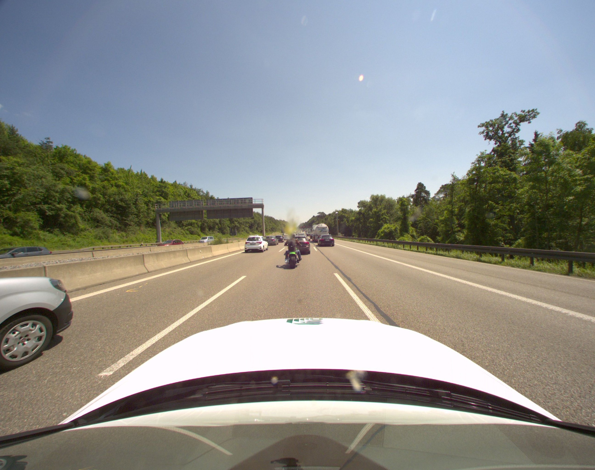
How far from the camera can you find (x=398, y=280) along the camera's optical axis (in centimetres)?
715

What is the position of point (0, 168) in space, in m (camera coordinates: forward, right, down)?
(27.15, -36.74, -7.89)

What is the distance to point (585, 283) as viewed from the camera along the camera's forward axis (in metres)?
6.30

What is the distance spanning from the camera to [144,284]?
7.36 m

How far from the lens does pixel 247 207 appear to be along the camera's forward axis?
44225 millimetres

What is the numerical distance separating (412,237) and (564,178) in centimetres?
3352

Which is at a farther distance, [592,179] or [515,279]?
[592,179]

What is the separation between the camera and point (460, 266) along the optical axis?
9656 millimetres

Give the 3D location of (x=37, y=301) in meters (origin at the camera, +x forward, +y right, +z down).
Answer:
(2.88, -3.42, 0.86)

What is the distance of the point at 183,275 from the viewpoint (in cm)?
905

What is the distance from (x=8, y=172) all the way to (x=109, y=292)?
38.5 meters

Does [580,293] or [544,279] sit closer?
[580,293]

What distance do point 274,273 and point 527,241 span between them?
28.2 metres

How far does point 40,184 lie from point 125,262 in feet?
122

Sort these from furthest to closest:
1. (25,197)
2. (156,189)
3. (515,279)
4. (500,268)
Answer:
(156,189) → (25,197) → (500,268) → (515,279)

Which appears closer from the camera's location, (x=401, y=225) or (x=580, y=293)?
(x=580, y=293)

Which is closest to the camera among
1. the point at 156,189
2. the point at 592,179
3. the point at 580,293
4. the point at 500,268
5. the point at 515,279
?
the point at 580,293

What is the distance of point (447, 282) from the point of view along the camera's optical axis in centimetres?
677

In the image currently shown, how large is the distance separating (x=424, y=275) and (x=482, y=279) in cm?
164

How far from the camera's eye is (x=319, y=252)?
18367 mm

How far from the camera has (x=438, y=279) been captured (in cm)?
727

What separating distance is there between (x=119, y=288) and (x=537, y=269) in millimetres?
14956

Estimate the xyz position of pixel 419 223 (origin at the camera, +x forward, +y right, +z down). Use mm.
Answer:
(52389, 27631, -2450)
